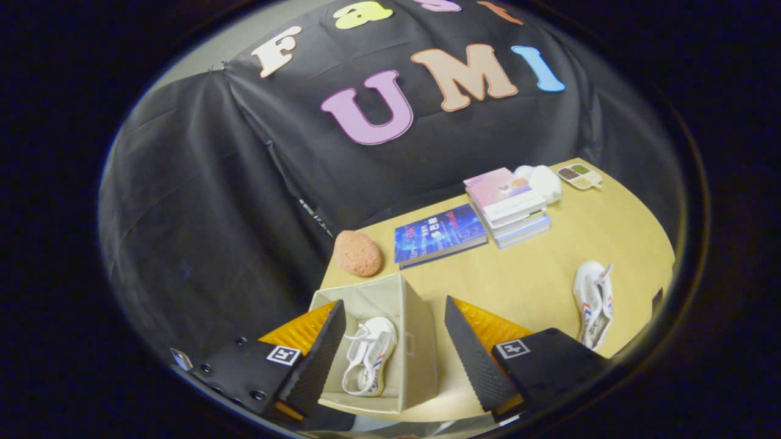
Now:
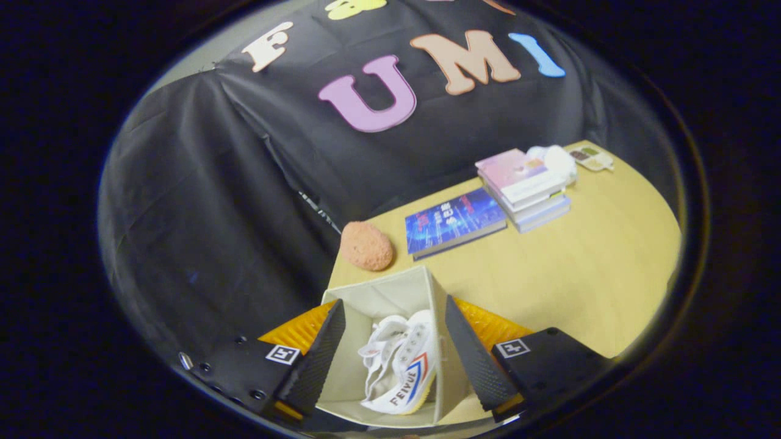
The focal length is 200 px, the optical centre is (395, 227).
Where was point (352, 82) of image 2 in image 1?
[354, 96]
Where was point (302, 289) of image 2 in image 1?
[295, 289]
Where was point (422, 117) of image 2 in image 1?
[417, 133]
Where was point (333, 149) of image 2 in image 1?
[332, 160]
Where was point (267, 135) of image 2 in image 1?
[270, 141]
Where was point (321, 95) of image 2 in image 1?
[323, 106]
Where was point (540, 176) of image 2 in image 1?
[523, 195]
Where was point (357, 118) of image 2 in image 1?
[356, 131]
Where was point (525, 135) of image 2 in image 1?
[516, 152]
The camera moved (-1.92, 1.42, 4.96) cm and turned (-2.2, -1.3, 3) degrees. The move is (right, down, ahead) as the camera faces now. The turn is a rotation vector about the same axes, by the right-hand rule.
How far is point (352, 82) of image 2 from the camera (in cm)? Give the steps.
In image 1: (354, 96)
Lens distortion: too large to triangulate
Depth by eye: about 52.3 cm
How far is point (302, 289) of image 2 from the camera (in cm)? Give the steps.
In image 1: (295, 289)
Lens distortion: too large to triangulate
Depth by eye: about 77.4 cm
